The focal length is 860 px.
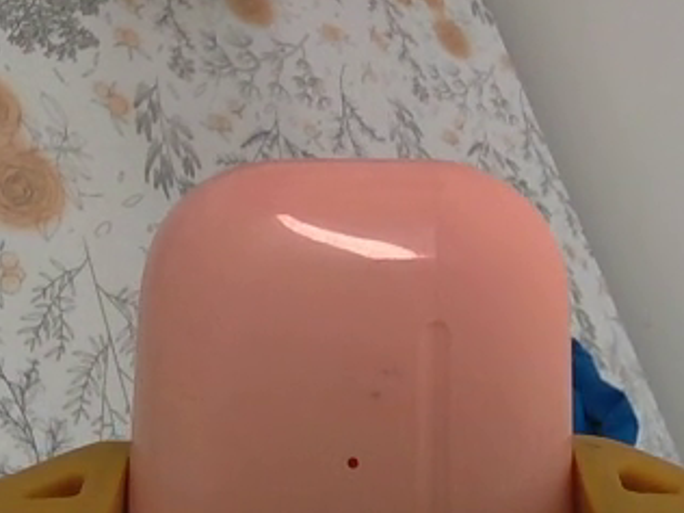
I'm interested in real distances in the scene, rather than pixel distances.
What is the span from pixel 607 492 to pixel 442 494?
16mm

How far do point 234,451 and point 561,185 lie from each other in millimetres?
646

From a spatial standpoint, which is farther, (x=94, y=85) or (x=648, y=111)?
(x=648, y=111)

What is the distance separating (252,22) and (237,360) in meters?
0.486

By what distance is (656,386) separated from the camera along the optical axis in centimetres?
68.2

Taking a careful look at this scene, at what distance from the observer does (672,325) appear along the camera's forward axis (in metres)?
0.671

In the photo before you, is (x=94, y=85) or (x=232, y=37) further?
(x=232, y=37)

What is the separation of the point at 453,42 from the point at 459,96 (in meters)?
0.057

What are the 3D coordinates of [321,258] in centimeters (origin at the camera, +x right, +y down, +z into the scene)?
(-0.2, 0.0, 8.1)

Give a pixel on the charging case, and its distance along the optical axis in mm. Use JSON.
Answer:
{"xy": [353, 397], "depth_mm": 79}

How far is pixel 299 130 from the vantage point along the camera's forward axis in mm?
524

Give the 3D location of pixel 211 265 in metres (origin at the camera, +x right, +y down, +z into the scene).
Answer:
(-0.013, 0.001, 0.082)

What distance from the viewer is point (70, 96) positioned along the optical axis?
0.428m

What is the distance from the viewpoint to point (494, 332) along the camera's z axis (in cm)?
8.2

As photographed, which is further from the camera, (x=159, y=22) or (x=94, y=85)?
(x=159, y=22)

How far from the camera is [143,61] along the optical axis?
1.534 ft

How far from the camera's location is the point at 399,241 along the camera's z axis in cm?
8.2

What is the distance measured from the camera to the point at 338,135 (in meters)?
0.544
